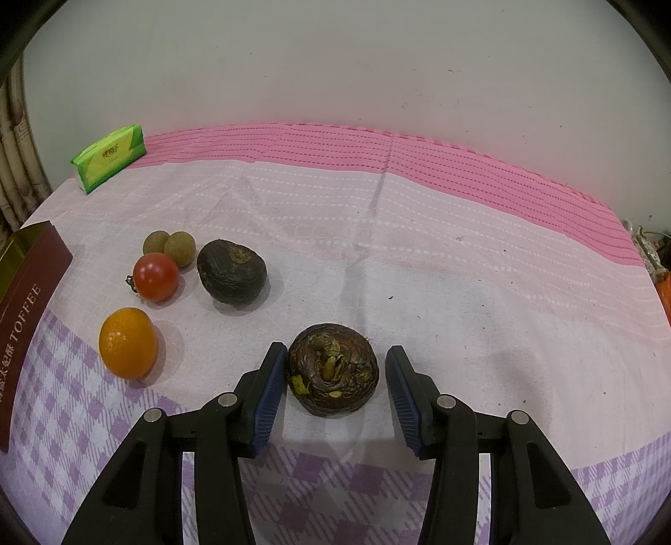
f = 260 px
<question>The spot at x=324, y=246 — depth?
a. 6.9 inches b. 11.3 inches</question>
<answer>a</answer>
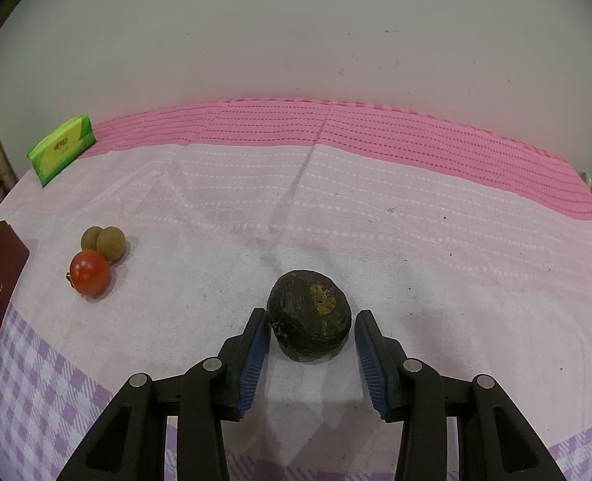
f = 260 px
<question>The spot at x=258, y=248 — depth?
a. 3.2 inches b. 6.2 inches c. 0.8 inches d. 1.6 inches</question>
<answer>b</answer>
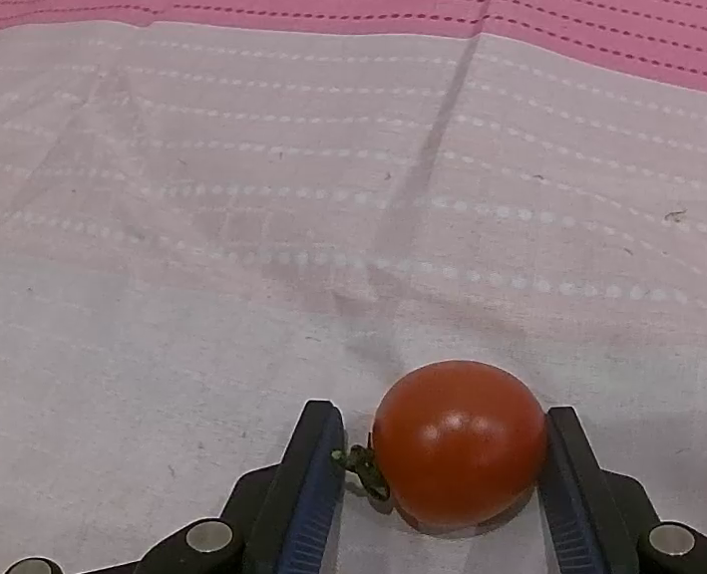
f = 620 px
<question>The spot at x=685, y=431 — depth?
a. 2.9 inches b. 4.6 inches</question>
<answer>b</answer>
